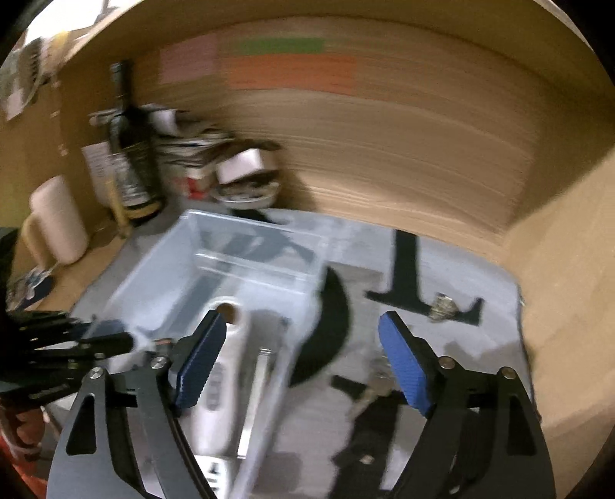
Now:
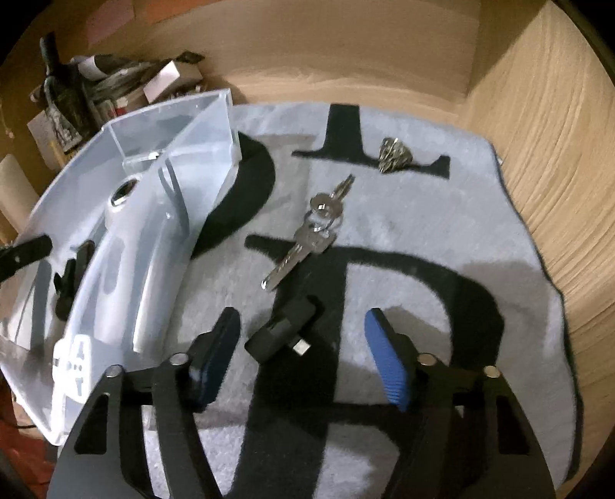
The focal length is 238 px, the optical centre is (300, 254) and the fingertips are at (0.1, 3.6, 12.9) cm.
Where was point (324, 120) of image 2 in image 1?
[390, 254]
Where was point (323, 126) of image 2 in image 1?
[389, 262]
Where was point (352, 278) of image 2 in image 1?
[404, 417]
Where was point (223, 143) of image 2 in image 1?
[312, 278]
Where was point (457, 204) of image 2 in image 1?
[483, 349]
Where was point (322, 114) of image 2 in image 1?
[387, 245]
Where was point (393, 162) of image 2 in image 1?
[441, 314]
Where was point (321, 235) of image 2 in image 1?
[386, 381]
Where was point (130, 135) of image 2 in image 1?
[209, 230]
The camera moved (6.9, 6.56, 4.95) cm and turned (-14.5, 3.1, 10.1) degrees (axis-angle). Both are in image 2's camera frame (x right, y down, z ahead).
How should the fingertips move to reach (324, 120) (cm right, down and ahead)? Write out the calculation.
Same point in image 1: (390, 254)
Lens distortion: too large to triangulate
Depth by eye ≈ 26.1 cm
Right of the camera ≈ 3.0 cm
Down from the camera ≈ -16.7 cm
Offset = (right, down, depth) − fingertips = (3.0, -16.7, 26.1) − (0.1, 3.6, 12.9) = (2.9, -20.3, 13.2) cm
Between the fingers? no
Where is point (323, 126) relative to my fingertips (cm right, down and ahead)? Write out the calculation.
Same point in image 1: (389, 262)
Lens distortion: too large to triangulate
Depth by eye ≈ 25.3 cm
Right of the camera ≈ 2.7 cm
Down from the camera ≈ -15.3 cm
Offset = (right, down, depth) − fingertips = (2.7, -15.3, 25.3) − (0.1, 3.6, 12.9) = (2.6, -18.9, 12.4) cm
Between the fingers? no
